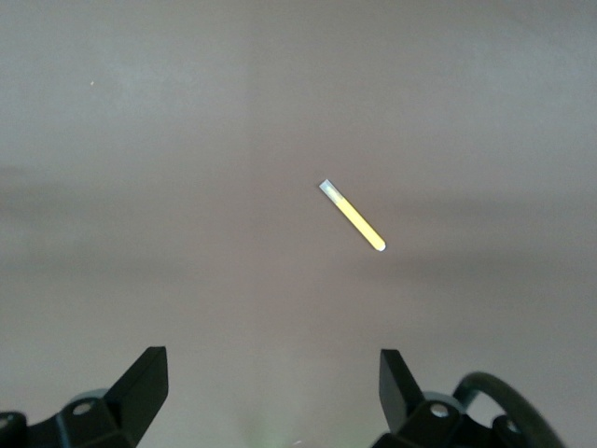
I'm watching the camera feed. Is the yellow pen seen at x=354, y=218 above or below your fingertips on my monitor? Above.
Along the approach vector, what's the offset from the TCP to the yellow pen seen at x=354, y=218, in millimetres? ~357 mm.
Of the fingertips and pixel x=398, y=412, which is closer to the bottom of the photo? Pixel x=398, y=412.
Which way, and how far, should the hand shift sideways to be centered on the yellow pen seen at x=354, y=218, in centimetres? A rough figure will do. 9 cm right.
